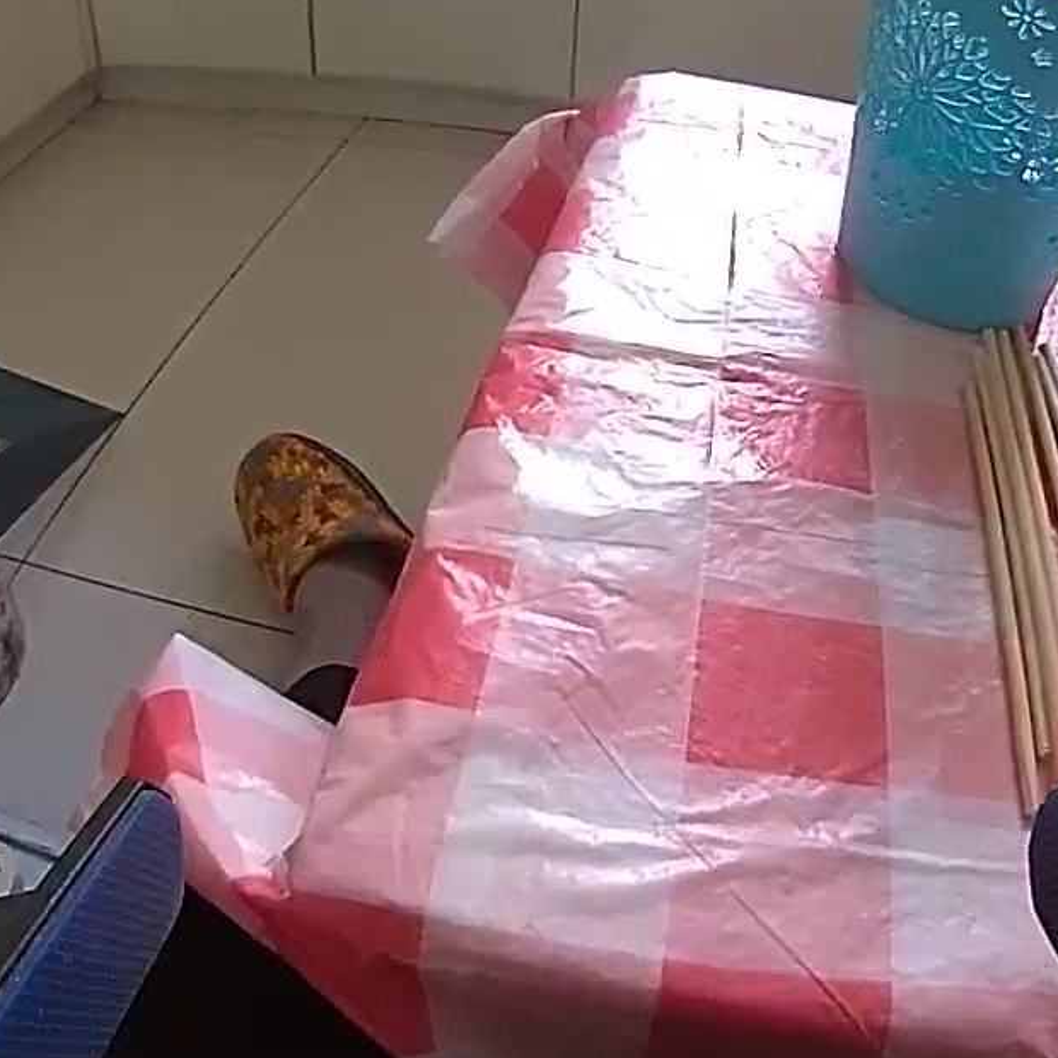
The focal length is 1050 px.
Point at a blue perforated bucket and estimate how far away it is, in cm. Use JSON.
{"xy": [1019, 41], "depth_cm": 32.3}
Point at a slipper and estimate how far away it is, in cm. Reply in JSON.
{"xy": [299, 497], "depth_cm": 82.0}
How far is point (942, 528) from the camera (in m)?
0.341
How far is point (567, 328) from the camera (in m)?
0.397
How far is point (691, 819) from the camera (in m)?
0.256
